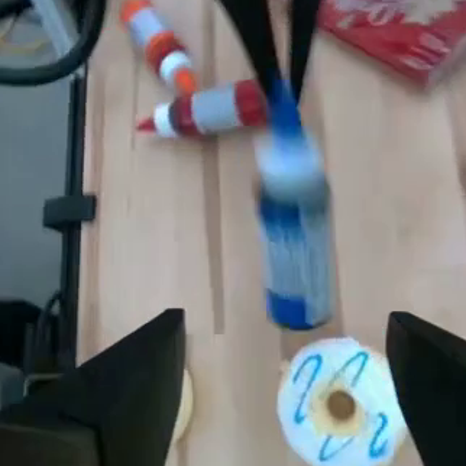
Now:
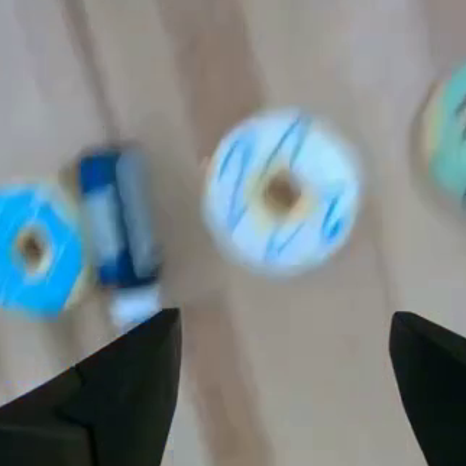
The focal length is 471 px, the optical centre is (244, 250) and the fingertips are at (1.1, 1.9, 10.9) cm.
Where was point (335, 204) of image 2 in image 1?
[381, 430]
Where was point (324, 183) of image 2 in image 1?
[375, 409]
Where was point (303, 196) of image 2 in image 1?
[356, 414]
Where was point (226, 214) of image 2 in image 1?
[294, 411]
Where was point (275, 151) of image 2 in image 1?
[340, 371]
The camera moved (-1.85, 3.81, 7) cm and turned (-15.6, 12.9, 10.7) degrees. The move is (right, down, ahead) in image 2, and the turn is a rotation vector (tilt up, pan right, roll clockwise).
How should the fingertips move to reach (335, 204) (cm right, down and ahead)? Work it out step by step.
Match in image 1: (381, 430)
Lens distortion: small
Corrected for the turn = (381, 430) rotated by (15.6, -12.9, -10.7) degrees = (283, 274)
Shift in y = 274 − 204 = 70 px
Pixels from centre = 274 − 250 = 24 px
Depth = (focal length × move down − pixels from centre × move ahead) / shift = (471 × 3.81 − 24 × 7) / 70 = (1794.51 − 168) / 70 = 1626.51 / 70 = 23.2 cm
Right of the camera = (x − centre x) × depth / focal length = (335 − 244) × 23.2 / 471 = 4.5 cm
Down from the camera = (y − centre y) × depth / focal length = (204 − 250) × 23.2 / 471 = -2.3 cm
Offset = (right, down, depth) − fingertips = (4.5, -2.3, 23.2) − (1.1, 1.9, 10.9) = (3.4, -4.2, 12.3) cm
Is that point where the fingertips would close? no
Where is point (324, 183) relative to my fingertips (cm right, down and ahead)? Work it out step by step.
Match in image 1: (375, 409)
Lens distortion: small
Corrected for the turn = (375, 409) rotated by (15.6, -12.9, -10.7) degrees = (276, 257)
Shift in y = 257 − 183 = 74 px
Pixels from centre = 257 − 250 = 7 px
Depth = (focal length × move down − pixels from centre × move ahead) / shift = (471 × 3.81 − 7 × 7) / 74 = (1794.51 − 49) / 74 = 1745.51 / 74 = 23.6 cm
Right of the camera = (x − centre x) × depth / focal length = (324 − 244) × 23.6 / 471 = 4.0 cm
Down from the camera = (y − centre y) × depth / focal length = (183 − 250) × 23.6 / 471 = -3.4 cm
Offset = (right, down, depth) − fingertips = (4.0, -3.4, 23.6) − (1.1, 1.9, 10.9) = (2.9, -5.3, 12.7) cm
Is that point where the fingertips would close? no
